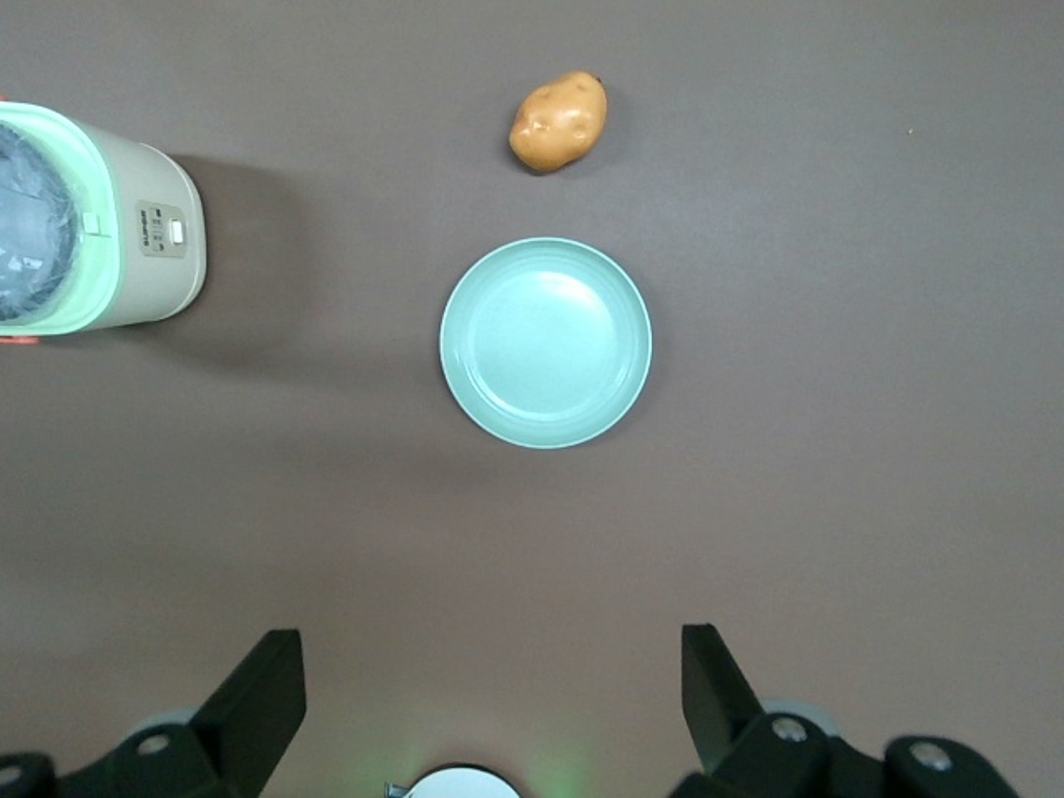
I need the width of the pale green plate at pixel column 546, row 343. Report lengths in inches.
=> It's about 7.8 inches across.
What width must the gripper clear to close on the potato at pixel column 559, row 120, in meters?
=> My estimate is 0.065 meters.
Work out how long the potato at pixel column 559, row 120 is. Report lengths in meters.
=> I'd guess 0.093 meters.
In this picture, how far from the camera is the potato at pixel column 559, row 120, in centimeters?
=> Close to 53.4 centimeters.
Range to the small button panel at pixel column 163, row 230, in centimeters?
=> Looks like 51.8 centimeters.
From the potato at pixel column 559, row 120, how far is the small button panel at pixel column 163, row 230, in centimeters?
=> It's about 33.7 centimeters.
